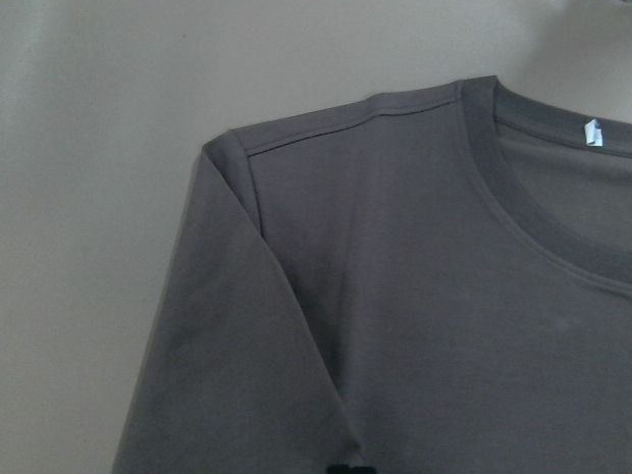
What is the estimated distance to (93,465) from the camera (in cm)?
21.1

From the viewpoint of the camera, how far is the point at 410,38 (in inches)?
11.34

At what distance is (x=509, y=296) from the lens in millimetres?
244

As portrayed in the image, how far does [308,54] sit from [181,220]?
4.86 inches

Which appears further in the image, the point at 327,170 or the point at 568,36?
the point at 568,36

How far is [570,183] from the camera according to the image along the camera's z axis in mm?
264

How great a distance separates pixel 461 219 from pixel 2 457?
0.812 ft

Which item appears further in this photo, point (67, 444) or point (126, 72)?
point (126, 72)

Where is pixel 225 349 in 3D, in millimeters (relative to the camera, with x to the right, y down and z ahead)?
(-43, 53, 225)

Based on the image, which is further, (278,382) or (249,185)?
(249,185)

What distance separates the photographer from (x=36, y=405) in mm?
217

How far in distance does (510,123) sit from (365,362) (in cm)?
15.9

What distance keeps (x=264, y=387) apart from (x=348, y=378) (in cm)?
4.1

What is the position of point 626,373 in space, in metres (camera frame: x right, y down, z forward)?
(0.156, 0.069, 0.236)

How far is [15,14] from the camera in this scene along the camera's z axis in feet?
0.909

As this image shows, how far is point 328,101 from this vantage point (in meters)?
0.272

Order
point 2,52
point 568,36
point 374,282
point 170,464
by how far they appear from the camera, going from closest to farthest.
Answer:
point 170,464
point 374,282
point 2,52
point 568,36

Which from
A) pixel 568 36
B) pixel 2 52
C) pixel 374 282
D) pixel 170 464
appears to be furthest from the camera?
pixel 568 36

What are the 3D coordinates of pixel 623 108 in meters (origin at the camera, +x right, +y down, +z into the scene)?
(0.184, -0.077, 0.282)

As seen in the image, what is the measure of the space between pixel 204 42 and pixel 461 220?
18.0 cm

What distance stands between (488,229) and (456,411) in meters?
0.095

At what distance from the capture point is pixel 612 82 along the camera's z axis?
0.287 metres

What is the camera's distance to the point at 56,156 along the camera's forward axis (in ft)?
0.830
